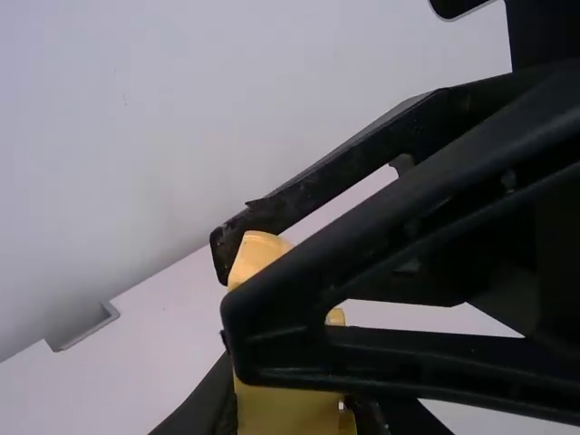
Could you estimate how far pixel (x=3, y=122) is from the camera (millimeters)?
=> 292 millimetres
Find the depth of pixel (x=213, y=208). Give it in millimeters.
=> 504 millimetres
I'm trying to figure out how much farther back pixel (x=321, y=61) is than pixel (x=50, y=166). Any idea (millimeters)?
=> 241 millimetres
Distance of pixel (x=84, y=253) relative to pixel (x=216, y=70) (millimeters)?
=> 260 millimetres
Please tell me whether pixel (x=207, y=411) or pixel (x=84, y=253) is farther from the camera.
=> pixel (x=84, y=253)
